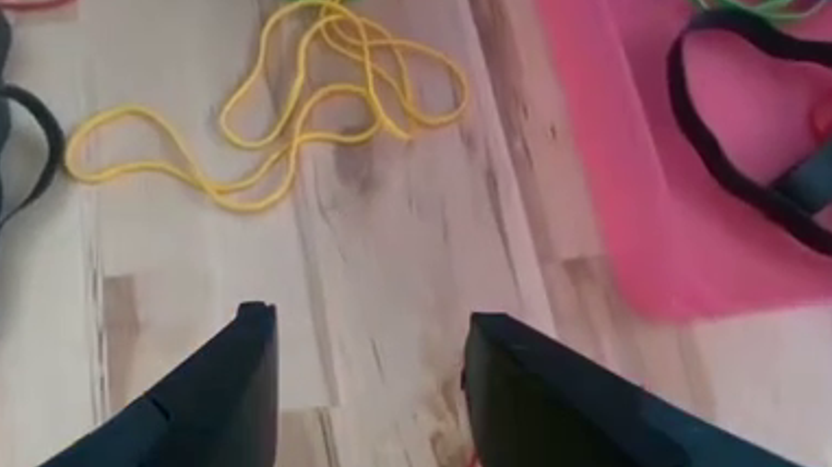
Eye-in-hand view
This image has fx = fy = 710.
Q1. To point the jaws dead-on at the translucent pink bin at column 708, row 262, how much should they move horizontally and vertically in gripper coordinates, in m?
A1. right 0.147 meters and down 0.064 meters

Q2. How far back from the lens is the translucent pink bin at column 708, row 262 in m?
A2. 0.283 meters

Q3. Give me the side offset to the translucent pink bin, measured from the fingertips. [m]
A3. right 0.147 meters

